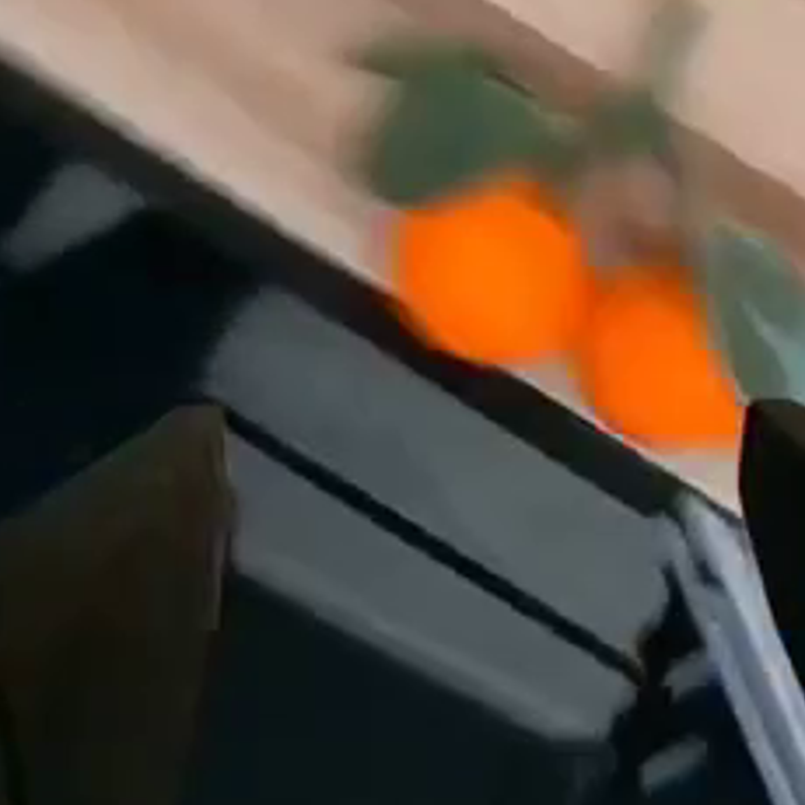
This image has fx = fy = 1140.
**Question:** How much is the width of the fruit near (x=491, y=257)? A rough figure will do. Use a full sentence.
**Answer:** The estimated width of the fruit near (x=491, y=257) is 0.04 m.

